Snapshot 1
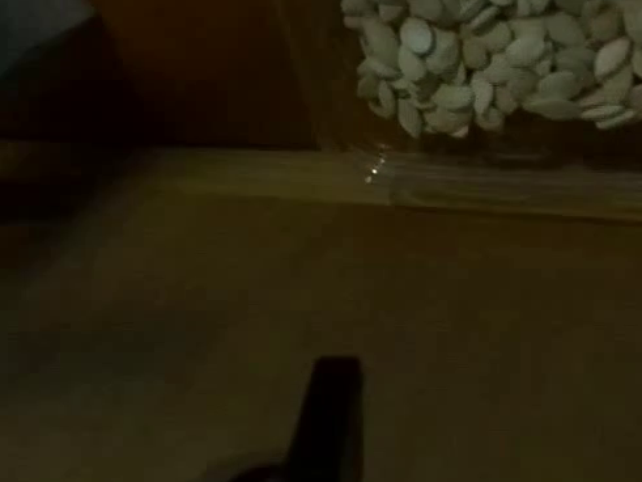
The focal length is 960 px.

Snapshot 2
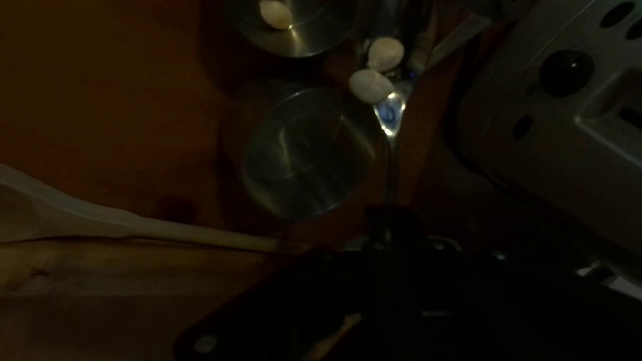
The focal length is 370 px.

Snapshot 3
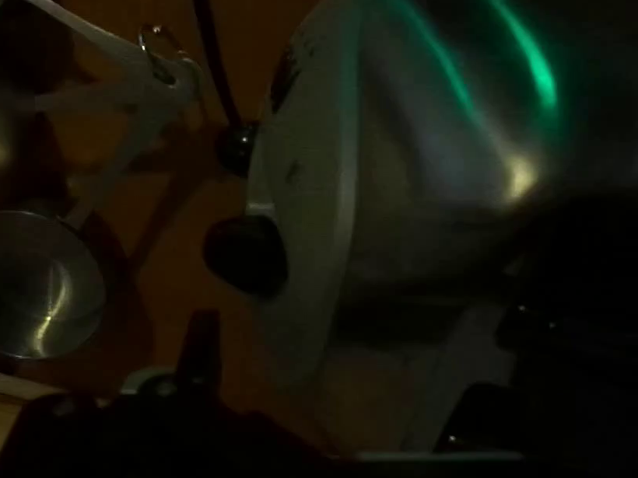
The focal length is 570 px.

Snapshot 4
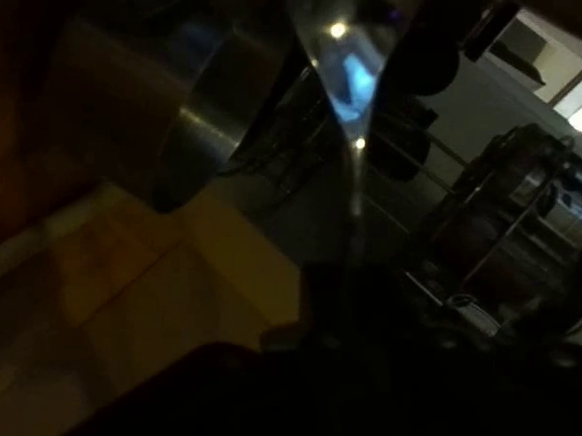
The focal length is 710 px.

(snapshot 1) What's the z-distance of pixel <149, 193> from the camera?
Around 56.5 cm.

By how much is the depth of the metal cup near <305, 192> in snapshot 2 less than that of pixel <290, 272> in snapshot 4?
15.5 cm.

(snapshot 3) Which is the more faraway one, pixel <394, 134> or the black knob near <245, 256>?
The black knob near <245, 256>.

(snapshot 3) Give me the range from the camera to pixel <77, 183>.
Around 31.1 cm.

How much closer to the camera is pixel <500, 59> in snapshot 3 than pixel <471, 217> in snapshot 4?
31.9 cm.

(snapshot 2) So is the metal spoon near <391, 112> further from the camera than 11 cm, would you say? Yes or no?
Yes.

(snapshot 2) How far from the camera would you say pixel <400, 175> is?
Around 31.1 cm.

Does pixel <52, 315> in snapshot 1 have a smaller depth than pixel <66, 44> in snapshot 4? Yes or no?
No.

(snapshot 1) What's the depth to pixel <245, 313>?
Around 44.5 cm.

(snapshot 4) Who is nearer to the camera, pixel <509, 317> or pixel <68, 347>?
Pixel <68, 347>.

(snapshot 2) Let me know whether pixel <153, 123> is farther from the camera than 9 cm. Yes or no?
Yes.

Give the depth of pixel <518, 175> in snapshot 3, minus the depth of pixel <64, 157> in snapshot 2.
-8.7 cm.

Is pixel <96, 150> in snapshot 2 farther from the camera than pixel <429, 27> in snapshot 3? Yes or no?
Yes.

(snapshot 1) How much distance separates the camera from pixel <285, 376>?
Around 40.1 cm.

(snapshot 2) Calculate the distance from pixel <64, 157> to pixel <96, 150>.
Around 1.7 cm.

